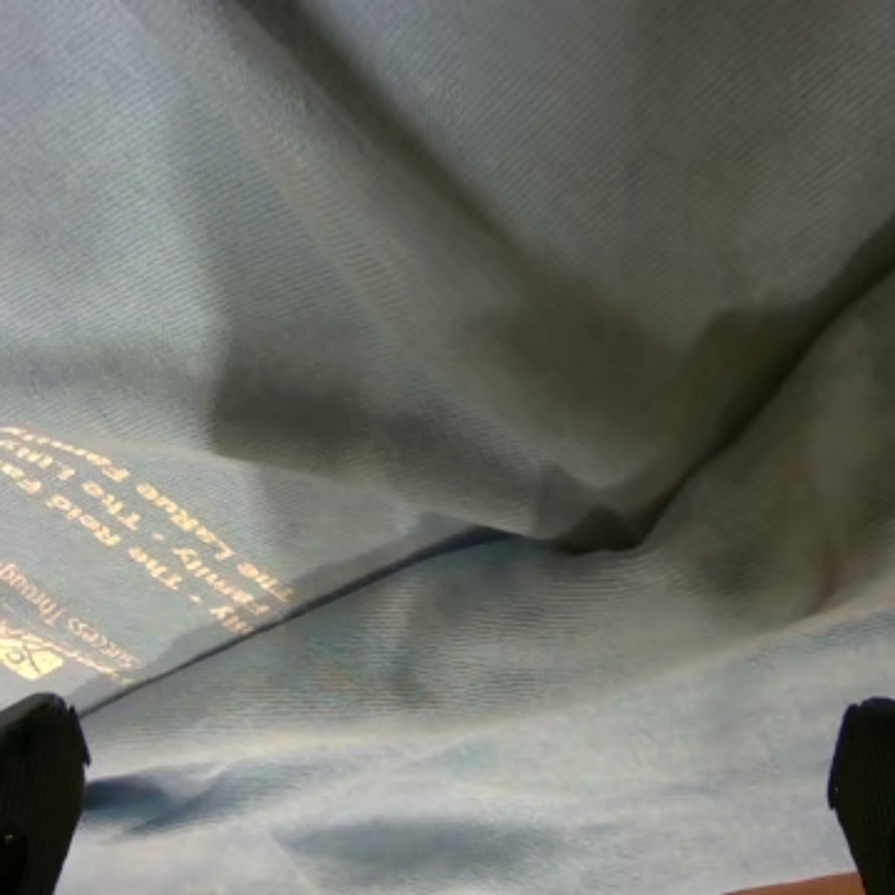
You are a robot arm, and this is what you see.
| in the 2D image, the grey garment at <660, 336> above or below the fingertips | above |
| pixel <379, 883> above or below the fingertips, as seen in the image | below |
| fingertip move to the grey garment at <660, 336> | 3 centimetres to the right, 4 centimetres up and 3 centimetres forward |
